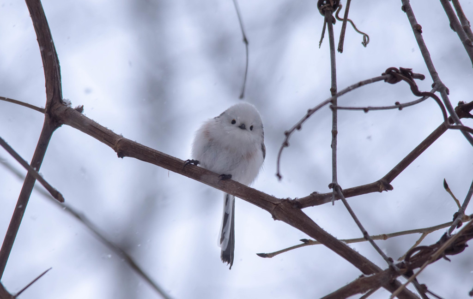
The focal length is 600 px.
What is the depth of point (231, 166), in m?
0.738
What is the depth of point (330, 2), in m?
0.544
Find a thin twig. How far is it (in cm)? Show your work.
Location: (362, 239)
Endpoints: (258, 254), (468, 218)
Size in pixels = √((468 − 258)² + (254 − 218)²) = 213 px
Real size ≈ 18.0 cm
Depth = focal length × real size ÷ size in pixels = 600 × 18.0 ÷ 213 = 50.7 cm
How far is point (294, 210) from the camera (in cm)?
50.2
